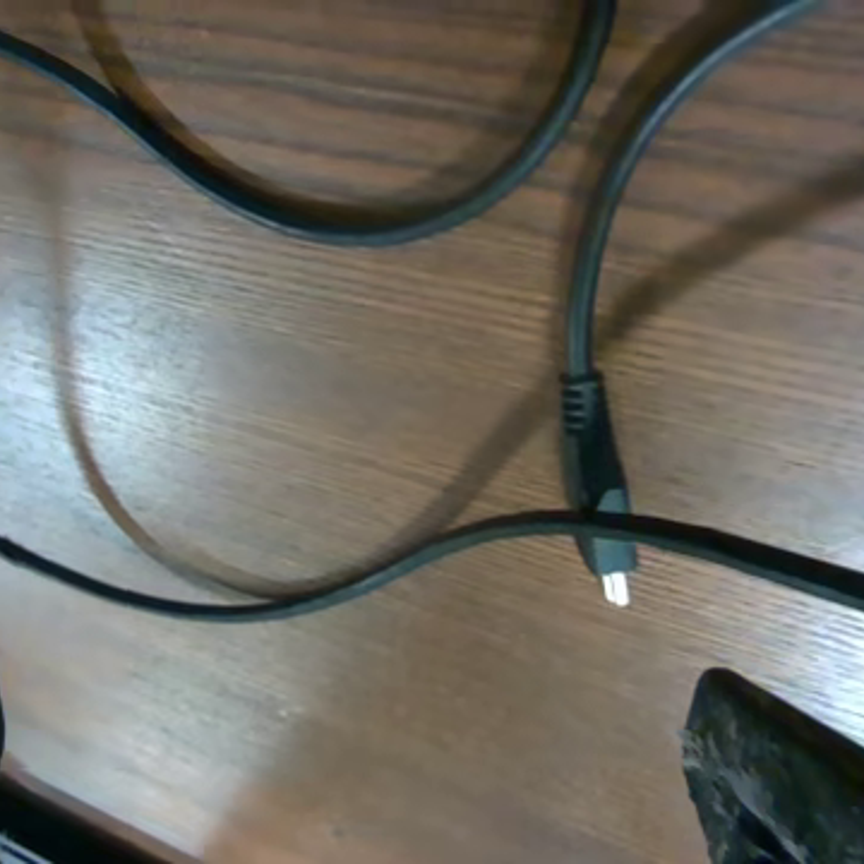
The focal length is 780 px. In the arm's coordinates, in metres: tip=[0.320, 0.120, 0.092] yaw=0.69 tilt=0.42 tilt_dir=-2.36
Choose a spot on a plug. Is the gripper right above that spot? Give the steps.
Plug: pixel (589, 447)
Where the gripper would land: (536, 395)
Offset right in the image ~ 0.015 m
Offset up in the image ~ -0.006 m
Image right, in the arm's axes = (cos(yaw), sin(yaw)) = (cos(0.69), sin(0.69)) = (0.771, 0.637)
Image up, in the arm's axes = (-sin(yaw), cos(yaw)) = (-0.637, 0.771)
Move = offset right * image right + offset up * image up = 0.015 * (0.771, 0.637) + (-0.006) * (-0.637, 0.771) = (0.015, 0.005) m
Goal = tip + move = (0.320, 0.120) + (0.015, 0.005) = (0.335, 0.125) m
Length of the move = sqrt(0.015**2 + 0.005**2) = 0.016 m
Lined up (within 0.02 m)? 0.016 < 0.02, so yes
